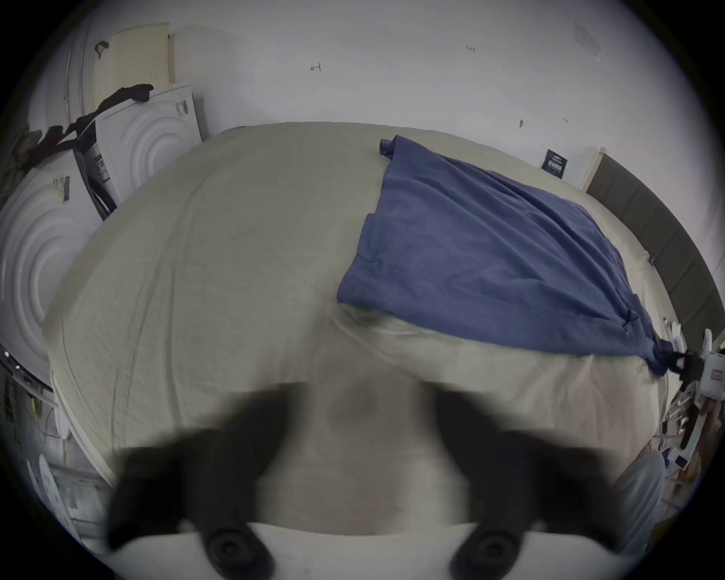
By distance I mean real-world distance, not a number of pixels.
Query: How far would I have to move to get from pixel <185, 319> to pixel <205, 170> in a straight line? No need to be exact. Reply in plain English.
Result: The 3D distance between pixel <185, 319> and pixel <205, 170> comes to 42 centimetres.
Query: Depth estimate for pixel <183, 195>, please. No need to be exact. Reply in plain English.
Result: Along the camera's viewing axis, pixel <183, 195> is 29 centimetres out.
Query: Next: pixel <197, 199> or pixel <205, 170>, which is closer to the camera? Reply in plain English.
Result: Between pixel <197, 199> and pixel <205, 170>, the one closer to the camera is pixel <197, 199>.
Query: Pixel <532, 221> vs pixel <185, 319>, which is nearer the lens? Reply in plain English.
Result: Between pixel <532, 221> and pixel <185, 319>, the one more in the foreground is pixel <185, 319>.
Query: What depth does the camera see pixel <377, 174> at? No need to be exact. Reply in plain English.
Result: The distance between the camera and pixel <377, 174> comes out to 32 centimetres.
